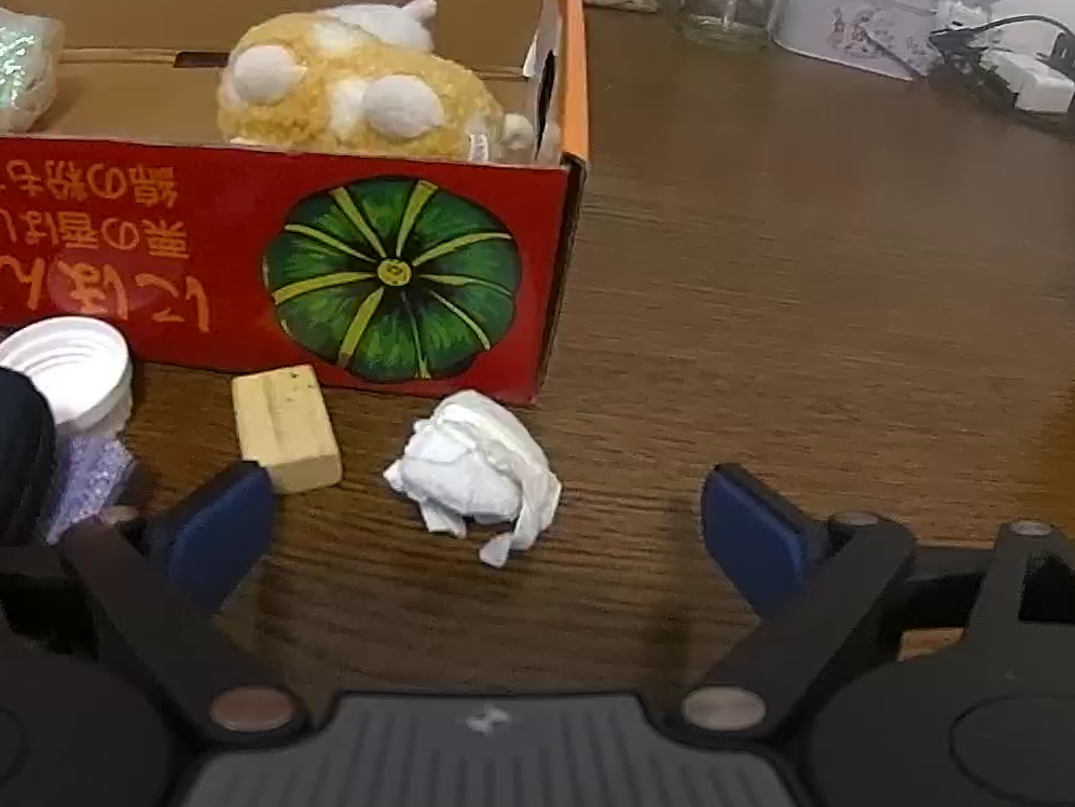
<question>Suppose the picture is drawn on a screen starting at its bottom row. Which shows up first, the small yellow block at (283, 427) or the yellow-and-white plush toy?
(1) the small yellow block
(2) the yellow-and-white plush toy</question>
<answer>1</answer>
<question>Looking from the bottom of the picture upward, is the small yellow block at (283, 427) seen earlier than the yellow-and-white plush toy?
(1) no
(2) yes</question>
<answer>2</answer>
